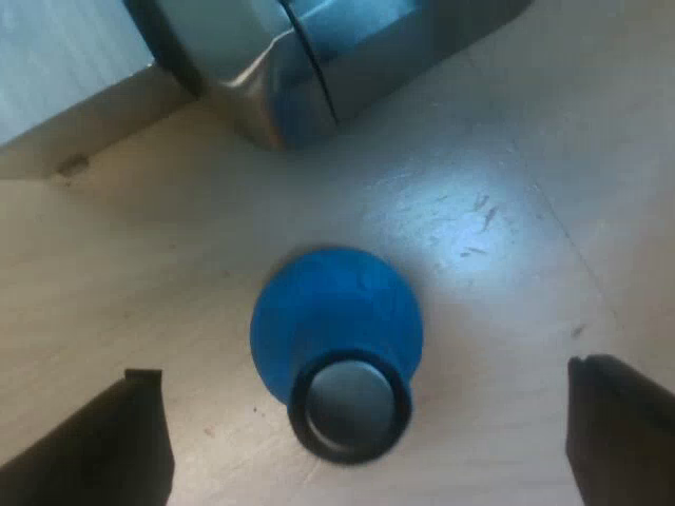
The camera's distance to the blue tamper @ (338, 316) comes out to 155 mm.
Of the two, the wooden table @ (506, 211) and the espresso machine @ (316, 75), the farther is the wooden table.
The distance from the blue tamper @ (338, 316) to the spot at (290, 289) is 27 mm.
Between the spot at (323, 449) and the spot at (308, 113), the one more in the foreground is the spot at (323, 449).
The scene depth at the spot at (583, 65) is 192 mm.
